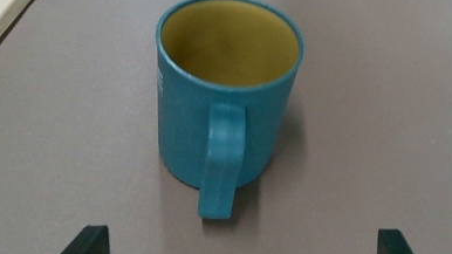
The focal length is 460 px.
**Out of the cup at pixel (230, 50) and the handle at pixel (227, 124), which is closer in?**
the handle

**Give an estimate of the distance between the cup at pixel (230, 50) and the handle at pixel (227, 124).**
Straight line: 7.8 cm.

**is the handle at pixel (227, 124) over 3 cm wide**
no

